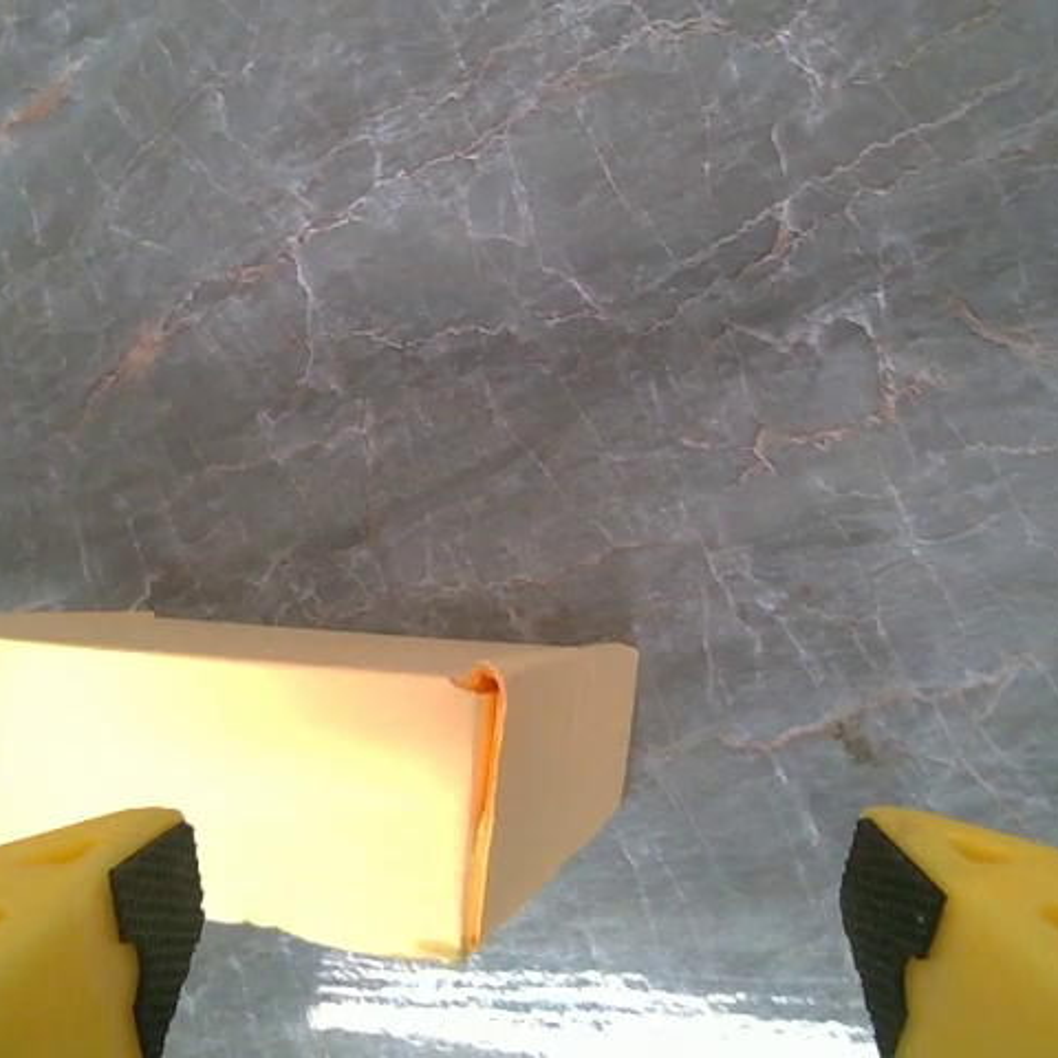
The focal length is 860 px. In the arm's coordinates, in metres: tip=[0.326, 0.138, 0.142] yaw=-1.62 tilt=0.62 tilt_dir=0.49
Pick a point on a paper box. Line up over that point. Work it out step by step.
Paper box: at (382, 792)
Spot straight below the gripper: (695, 695)
Error right in the picture ≈ -0.032 m
Error up in the picture ≈ -0.003 m
Picture right, in the arm's axes = (cos(yaw), sin(yaw)) = (cos(-1.62), sin(-1.62)) = (-0.049, -0.999)
Picture up, in the arm's axes = (-sin(yaw), cos(yaw)) = (0.999, -0.049)
Move = error right × picture right + error up × picture up = -0.032 × (-0.049, -0.999) + (-0.003) × (0.999, -0.049) = (-0.001, 0.032) m
New position = tip + move = (0.326, 0.138) + (-0.001, 0.032) = (0.325, 0.170) m
Length of the move = √((-0.001)² + 0.032²) = 0.032 m
Lined up to begin with (within 0.02 m)? 0.032 ≥ 0.02, so no
